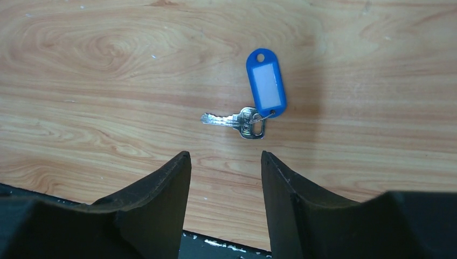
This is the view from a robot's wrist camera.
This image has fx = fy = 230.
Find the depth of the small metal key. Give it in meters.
0.176
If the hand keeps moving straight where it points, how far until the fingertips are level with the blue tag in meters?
0.053
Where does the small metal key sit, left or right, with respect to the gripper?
right
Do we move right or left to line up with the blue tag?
right
